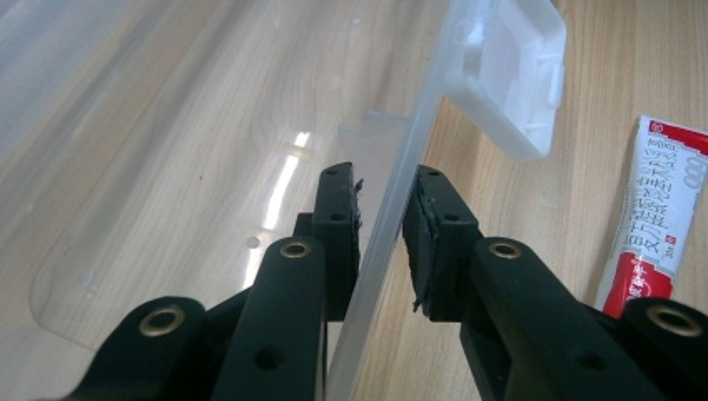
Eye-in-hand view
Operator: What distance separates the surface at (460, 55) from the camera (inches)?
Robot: It's about 4 in away.
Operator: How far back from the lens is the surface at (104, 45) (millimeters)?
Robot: It's about 250 mm away.
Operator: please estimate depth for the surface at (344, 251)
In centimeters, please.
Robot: That's 8 cm.
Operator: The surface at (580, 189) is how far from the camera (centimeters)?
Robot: 18 cm.
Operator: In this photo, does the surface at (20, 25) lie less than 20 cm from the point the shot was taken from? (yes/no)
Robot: No.
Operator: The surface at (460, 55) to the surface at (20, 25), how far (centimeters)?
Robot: 33 cm or so.
